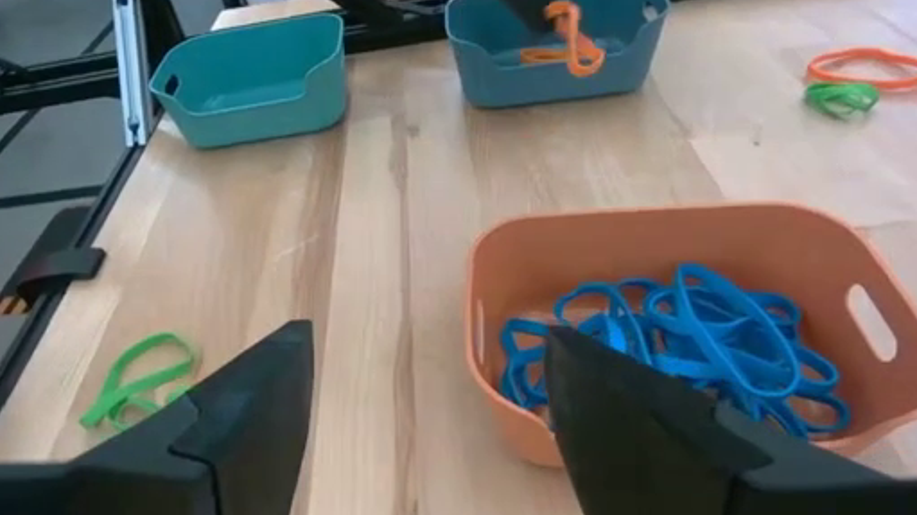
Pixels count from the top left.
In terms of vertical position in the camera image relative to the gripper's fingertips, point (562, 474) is further down.
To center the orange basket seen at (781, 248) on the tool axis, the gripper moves 16.6 centimeters to the right and 3.4 centimeters down.
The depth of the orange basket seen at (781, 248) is 25.2 centimeters.
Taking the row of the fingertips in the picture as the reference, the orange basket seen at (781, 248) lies above it.
